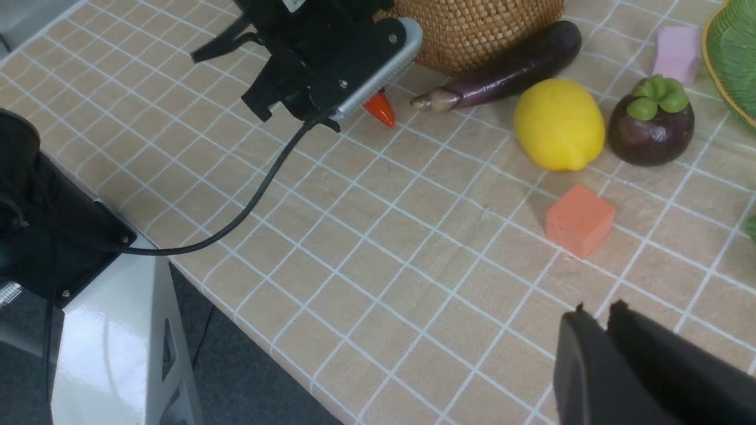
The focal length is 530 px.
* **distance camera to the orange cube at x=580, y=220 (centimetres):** 39.7
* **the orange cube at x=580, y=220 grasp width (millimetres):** 48
